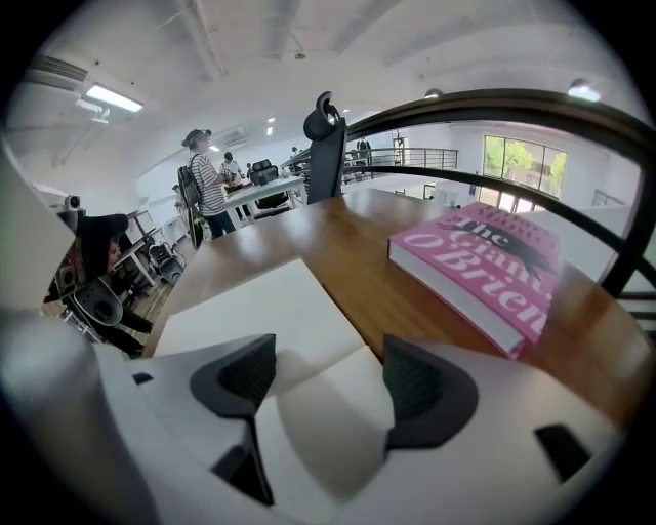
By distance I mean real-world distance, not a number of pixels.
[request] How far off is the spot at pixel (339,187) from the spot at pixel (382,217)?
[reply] 0.355 m.
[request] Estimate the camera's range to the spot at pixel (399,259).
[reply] 0.165 m.
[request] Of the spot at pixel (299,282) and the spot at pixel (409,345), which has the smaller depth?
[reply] The spot at pixel (409,345).
